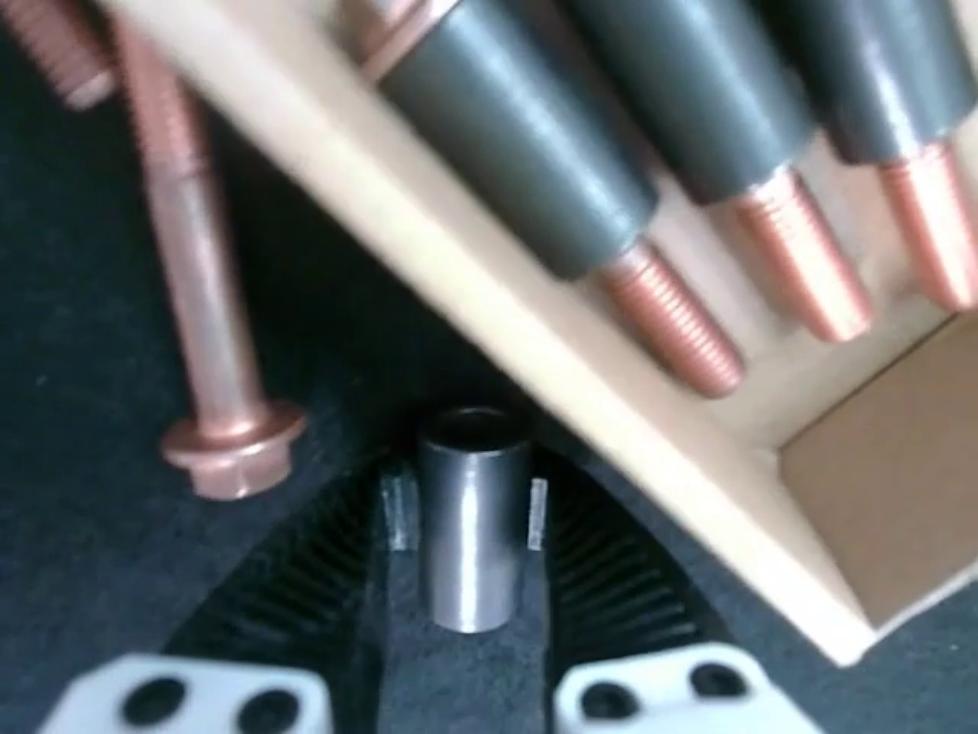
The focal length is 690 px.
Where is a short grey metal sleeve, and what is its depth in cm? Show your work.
Position in the image: (474, 535)
Endpoints: (476, 406), (485, 631)
Size in the image = √((485 − 476)² + (631 − 406)²) = 225 px
Actual size ≈ 3.7 cm
Depth = focal length × actual size ÷ size in the image = 690 × 3.7 ÷ 225 = 11.3 cm
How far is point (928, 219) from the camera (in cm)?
9.4
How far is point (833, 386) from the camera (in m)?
0.120
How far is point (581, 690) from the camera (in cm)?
7.5
